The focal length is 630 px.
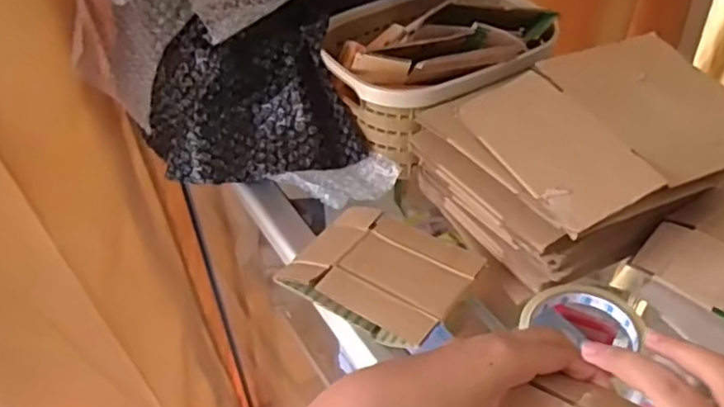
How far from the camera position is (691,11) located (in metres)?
0.940

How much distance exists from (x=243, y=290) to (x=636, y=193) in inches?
34.12

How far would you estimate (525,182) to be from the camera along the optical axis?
1.510 ft

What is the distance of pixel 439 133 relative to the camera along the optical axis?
1.679 ft

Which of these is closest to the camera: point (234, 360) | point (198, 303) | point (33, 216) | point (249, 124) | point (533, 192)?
point (533, 192)

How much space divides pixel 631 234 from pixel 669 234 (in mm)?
28

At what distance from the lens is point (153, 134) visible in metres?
0.707

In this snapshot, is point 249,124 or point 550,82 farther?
point 249,124

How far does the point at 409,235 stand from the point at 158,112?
31.8 centimetres

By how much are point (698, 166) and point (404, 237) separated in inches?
8.70

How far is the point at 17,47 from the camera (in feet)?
2.091

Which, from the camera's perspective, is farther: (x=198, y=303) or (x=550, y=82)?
(x=198, y=303)

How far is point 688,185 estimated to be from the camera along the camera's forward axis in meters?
0.446

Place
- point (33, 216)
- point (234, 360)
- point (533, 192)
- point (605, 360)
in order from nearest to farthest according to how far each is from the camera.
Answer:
point (605, 360)
point (533, 192)
point (33, 216)
point (234, 360)

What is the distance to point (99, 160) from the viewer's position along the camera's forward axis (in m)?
0.758

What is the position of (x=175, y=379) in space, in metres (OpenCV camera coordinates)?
(-0.311, 0.296, 1.047)

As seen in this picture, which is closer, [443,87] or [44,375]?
[443,87]

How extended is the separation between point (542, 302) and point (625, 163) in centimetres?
11.8

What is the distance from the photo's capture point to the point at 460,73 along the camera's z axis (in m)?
0.551

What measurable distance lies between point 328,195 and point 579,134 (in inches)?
8.74

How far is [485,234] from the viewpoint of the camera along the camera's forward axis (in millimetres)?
514

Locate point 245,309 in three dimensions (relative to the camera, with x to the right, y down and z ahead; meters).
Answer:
(-0.217, 0.203, 1.187)

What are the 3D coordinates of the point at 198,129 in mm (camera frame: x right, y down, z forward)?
(-146, -64, 588)
